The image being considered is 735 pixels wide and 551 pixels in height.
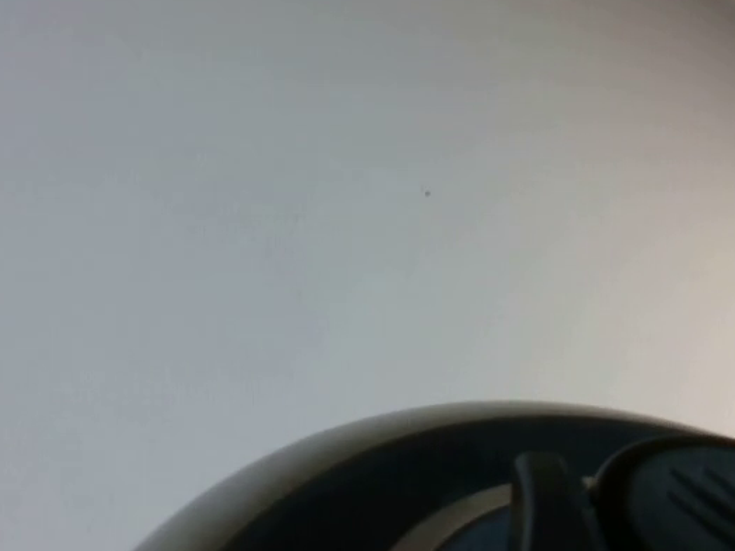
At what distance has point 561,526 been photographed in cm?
8.9

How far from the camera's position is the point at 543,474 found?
103 mm

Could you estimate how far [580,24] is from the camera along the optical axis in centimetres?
52.9

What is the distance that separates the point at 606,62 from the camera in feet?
1.732

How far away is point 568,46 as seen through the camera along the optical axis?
20.43 inches

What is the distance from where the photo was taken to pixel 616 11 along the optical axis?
545mm

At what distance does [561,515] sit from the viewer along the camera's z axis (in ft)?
0.301

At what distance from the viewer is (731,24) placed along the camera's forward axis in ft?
1.934

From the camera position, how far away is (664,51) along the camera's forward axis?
1.815ft
